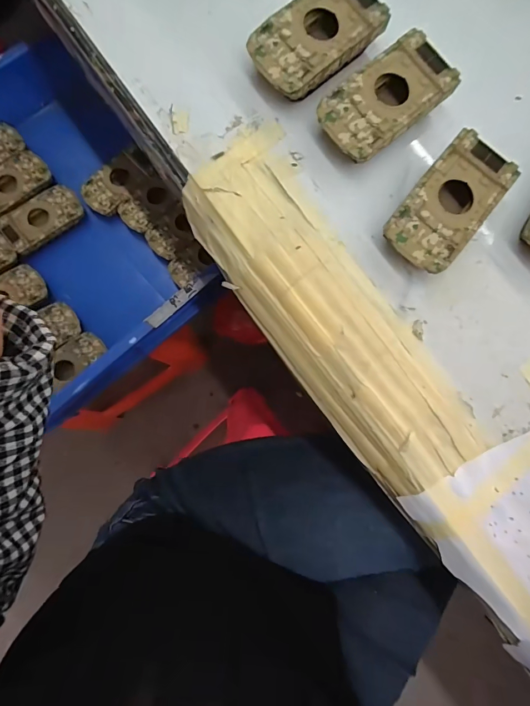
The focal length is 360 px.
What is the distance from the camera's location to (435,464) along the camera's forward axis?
236 mm

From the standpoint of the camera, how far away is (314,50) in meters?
0.241

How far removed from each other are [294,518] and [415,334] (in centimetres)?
20.2

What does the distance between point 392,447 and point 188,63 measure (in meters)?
0.308

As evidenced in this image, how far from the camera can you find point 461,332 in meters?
0.252

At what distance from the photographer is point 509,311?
25.7cm

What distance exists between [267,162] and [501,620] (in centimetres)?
35.1

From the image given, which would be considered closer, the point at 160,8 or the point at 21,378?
the point at 21,378

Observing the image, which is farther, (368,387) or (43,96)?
(43,96)

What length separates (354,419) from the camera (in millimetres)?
243

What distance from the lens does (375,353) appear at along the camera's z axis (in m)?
0.238

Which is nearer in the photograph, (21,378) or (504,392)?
(21,378)

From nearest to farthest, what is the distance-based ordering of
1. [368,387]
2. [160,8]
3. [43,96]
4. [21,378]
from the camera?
[21,378] < [368,387] < [160,8] < [43,96]

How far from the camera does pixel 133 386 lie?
2.764ft

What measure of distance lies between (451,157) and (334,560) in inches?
13.66

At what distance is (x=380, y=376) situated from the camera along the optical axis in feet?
0.777

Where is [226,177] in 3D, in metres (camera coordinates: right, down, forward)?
(-0.027, -0.122, 0.250)

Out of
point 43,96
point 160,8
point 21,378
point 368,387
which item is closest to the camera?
point 21,378

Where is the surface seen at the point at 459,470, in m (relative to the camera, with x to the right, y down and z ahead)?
(0.130, 0.079, 0.240)

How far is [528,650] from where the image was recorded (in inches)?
9.43

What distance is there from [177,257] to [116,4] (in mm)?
230

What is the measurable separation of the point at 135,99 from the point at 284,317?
0.187 m

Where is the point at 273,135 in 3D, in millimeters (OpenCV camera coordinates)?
(6, -157, 257)
